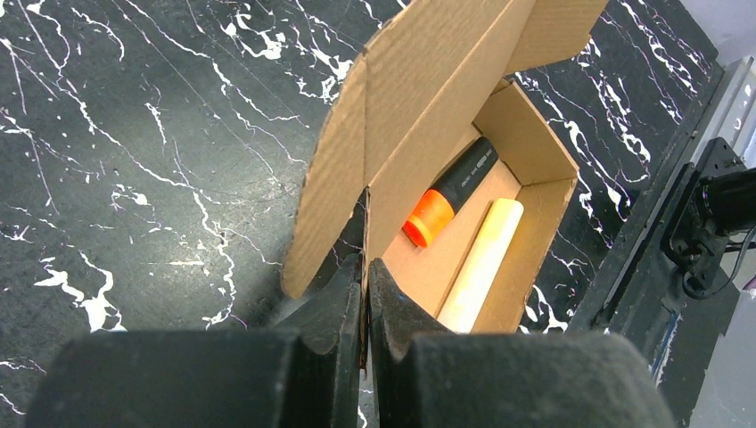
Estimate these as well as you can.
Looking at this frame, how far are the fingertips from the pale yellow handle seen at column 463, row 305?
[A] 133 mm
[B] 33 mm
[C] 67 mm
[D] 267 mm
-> A
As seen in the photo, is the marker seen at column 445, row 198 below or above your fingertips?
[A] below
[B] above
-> B
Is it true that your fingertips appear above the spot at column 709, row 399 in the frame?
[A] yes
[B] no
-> A
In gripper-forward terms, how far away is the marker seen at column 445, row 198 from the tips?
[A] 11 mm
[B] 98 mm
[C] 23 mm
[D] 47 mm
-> B
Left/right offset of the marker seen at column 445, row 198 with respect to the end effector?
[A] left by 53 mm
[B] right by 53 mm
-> B
